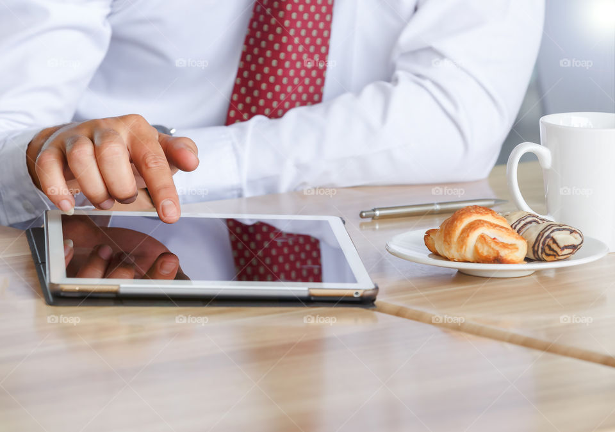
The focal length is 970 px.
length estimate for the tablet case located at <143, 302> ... 0.229 m
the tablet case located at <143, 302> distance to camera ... 0.660 m
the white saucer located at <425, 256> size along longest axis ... 0.162 m
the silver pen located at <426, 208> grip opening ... 0.008 m
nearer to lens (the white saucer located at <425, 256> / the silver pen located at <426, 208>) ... the white saucer
